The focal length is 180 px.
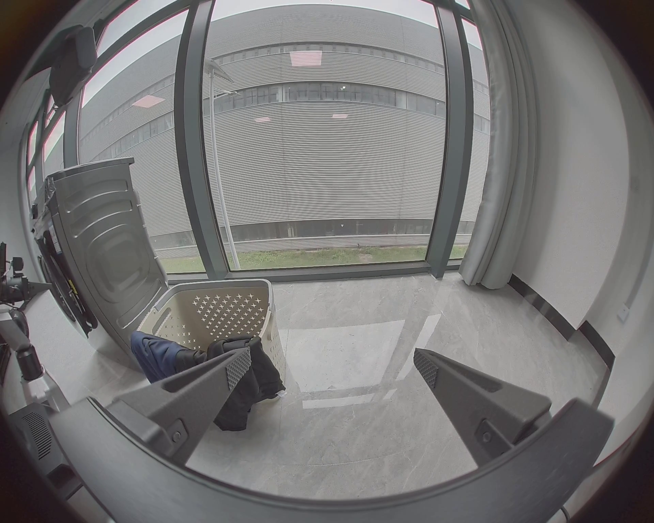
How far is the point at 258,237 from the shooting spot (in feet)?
3.50

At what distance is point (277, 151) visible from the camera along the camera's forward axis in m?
0.84

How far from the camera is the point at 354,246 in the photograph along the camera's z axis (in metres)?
1.16

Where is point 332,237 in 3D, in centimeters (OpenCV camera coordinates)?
(3.2, -14.8, 111.2)

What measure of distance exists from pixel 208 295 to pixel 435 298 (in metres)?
1.13

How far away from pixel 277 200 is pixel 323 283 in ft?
1.90

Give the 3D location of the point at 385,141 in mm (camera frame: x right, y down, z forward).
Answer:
(327, -677, 854)

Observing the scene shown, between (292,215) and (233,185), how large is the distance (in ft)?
1.29

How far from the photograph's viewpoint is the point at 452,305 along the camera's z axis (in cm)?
88.3

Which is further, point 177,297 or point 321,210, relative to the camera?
point 321,210

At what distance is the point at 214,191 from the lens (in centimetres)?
90.1

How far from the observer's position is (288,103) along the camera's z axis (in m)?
0.72

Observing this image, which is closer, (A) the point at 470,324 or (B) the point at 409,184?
(A) the point at 470,324

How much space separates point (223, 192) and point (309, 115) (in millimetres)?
644

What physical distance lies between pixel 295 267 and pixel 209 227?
60.3 centimetres

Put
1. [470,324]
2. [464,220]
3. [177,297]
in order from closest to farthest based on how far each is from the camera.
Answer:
[177,297] < [470,324] < [464,220]

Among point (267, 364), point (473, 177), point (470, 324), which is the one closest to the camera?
point (267, 364)

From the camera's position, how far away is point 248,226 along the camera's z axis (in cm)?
102.7

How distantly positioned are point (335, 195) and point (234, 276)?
0.83 meters

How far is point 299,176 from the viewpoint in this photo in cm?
91.8

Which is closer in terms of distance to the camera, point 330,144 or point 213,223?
point 330,144

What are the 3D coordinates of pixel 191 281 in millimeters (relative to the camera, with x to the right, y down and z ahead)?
(-961, 144, 1069)

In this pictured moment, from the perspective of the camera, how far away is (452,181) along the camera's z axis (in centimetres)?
87.5
